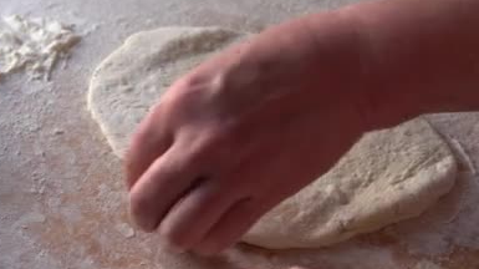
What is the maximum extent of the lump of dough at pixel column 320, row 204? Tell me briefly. 20.0 cm.
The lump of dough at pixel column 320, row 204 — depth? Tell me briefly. It's about 66.8 cm away.
